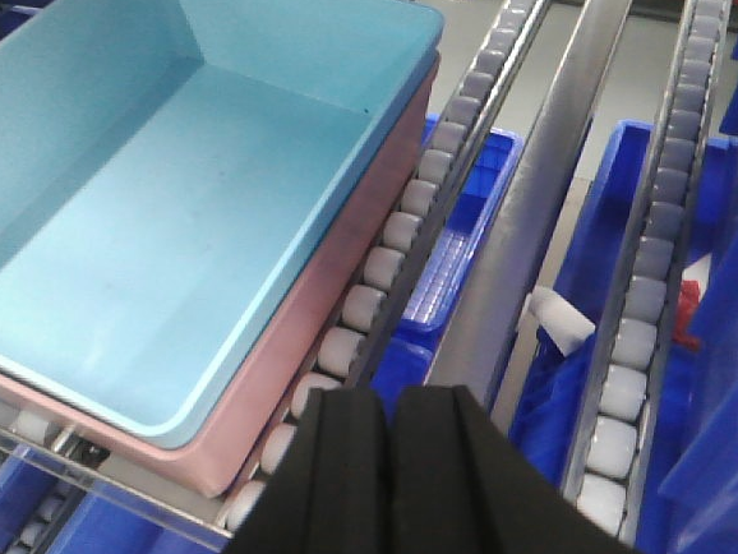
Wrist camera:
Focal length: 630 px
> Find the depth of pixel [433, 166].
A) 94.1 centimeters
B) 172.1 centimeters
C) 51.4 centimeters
C) 51.4 centimeters
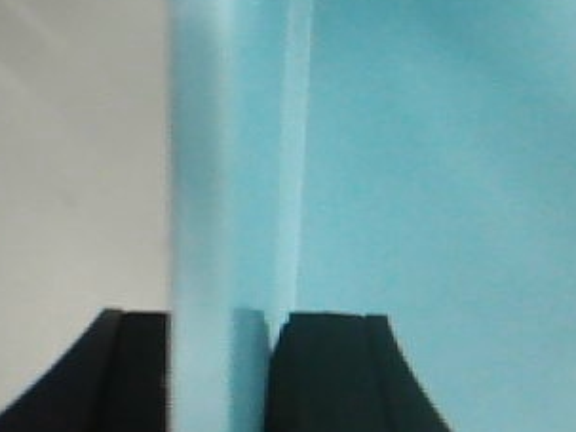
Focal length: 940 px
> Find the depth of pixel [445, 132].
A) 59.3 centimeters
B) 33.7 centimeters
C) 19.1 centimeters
C) 19.1 centimeters
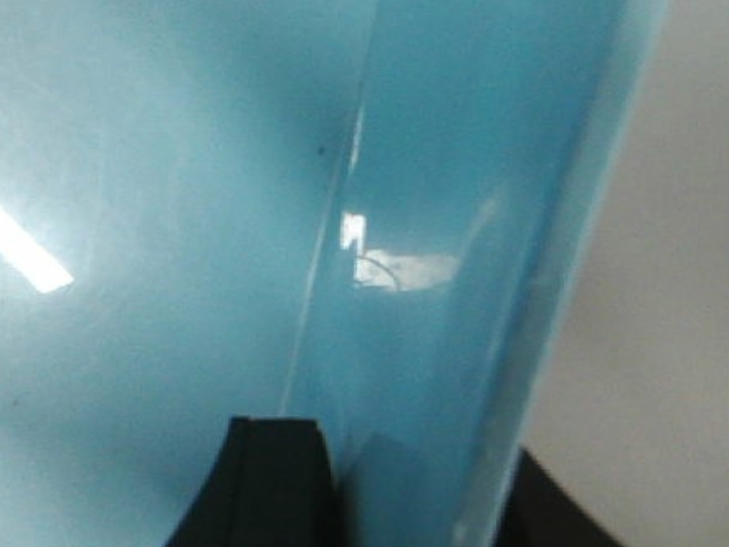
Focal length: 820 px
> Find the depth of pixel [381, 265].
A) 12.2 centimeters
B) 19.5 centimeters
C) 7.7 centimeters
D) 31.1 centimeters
A) 12.2 centimeters
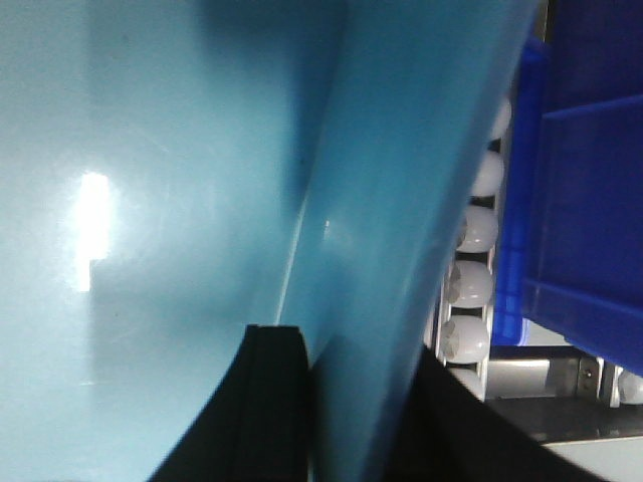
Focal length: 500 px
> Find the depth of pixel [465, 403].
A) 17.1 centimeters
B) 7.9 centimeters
B) 7.9 centimeters
